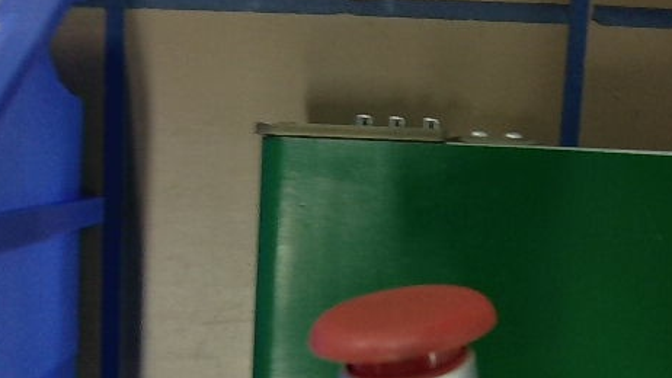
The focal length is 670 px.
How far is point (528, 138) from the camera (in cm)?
35.4
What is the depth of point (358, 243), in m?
0.292
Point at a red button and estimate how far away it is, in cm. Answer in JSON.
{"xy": [409, 332], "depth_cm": 12.9}
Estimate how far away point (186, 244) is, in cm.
36.1
